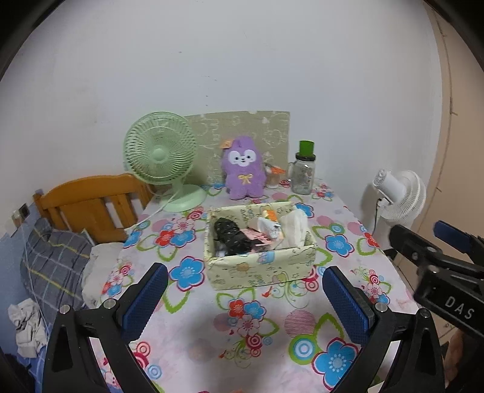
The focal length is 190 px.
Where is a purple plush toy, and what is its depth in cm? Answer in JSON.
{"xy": [241, 160], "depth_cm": 60.6}
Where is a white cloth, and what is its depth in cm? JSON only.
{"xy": [103, 258], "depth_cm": 51.5}
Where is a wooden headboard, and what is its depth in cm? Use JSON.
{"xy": [96, 190], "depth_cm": 65.6}
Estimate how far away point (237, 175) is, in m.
0.606
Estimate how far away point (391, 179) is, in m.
0.602
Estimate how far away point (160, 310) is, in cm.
29.9
